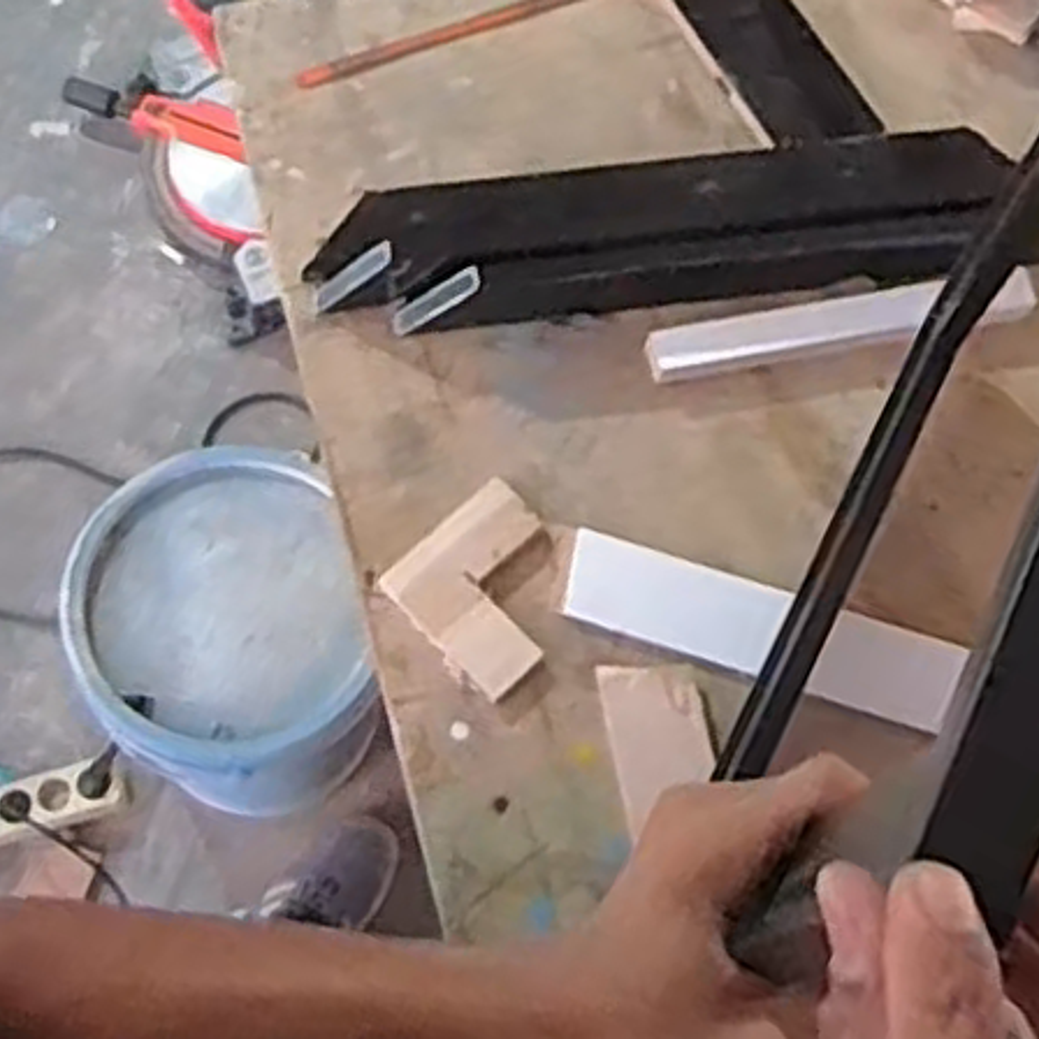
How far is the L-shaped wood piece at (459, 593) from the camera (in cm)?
74.0
